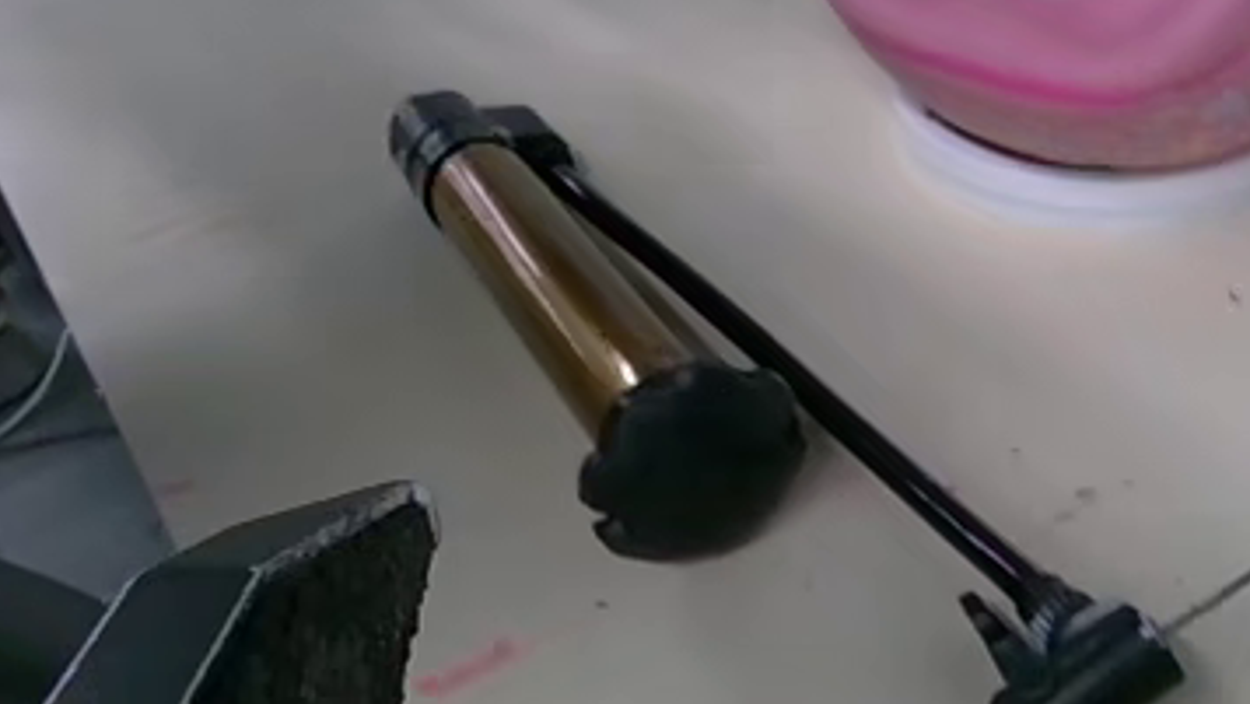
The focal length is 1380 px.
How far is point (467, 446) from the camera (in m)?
0.313
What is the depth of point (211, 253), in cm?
38.6
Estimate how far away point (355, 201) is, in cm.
39.9
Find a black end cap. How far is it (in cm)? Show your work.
Position in the image: (698, 446)
Edge pixels: (578, 489), (799, 434)
Apparent size = √((799 − 578)² + (489 − 434)²) = 228 px
Real size ≈ 4.4 cm
Depth = focal length × real size / apparent size = 1380 × 4.4 / 228 = 26.6 cm
